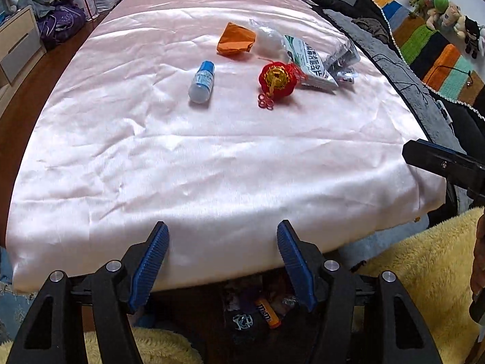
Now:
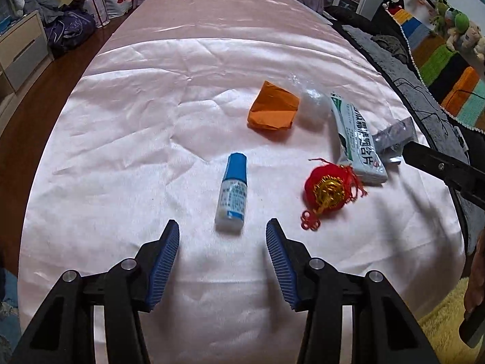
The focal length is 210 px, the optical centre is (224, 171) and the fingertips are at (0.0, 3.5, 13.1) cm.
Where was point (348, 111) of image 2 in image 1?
[299, 44]
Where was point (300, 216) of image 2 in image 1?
[256, 99]
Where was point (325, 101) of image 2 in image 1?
[277, 34]
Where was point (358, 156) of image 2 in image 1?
[308, 69]
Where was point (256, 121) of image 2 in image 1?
[222, 48]
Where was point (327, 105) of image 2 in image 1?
[278, 36]
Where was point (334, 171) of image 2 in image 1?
[279, 64]
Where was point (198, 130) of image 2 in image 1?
[179, 56]
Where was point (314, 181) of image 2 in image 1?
[264, 71]
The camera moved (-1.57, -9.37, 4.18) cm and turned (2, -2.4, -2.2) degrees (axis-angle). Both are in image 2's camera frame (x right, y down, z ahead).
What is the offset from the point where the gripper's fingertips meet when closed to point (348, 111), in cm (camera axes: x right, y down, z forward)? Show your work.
Match in image 1: (299, 44)
Lens distortion: too large to triangulate
Estimated depth ~ 19.0 cm
Right of the camera ~ 13.2 cm
Down from the camera ~ -6.4 cm
Offset = (right, down, depth) - fingertips = (13.2, -6.4, 19.0) - (0.0, 3.5, 13.1) = (13.2, -9.9, 5.9) cm
Is that point where the fingertips would close? no
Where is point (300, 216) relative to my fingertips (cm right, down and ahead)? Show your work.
Match in image 1: (256, 99)
Lens distortion: small
Corrected for the turn = (256, 99) rotated by (-2, 2.4, 2.2) degrees = (267, 108)
Shift in y = 108 - 216 = -108 px
Pixels from centre = 108 - 171 = -63 px
Depth = (focal length * move down - pixels from centre * move ahead) / shift = (210 * (-9.37) - (-63) * 4.18) / (-108) = (-1967.7 - (-263.34)) / (-108) = -1704.36 / (-108) = 15.8 cm
Right of the camera ~ 6.1 cm
Down from the camera ~ 3.6 cm
Offset = (right, down, depth) - fingertips = (6.1, 3.6, 15.8) - (0.0, 3.5, 13.1) = (6.1, 0.1, 2.7) cm
Is that point where the fingertips would close? no
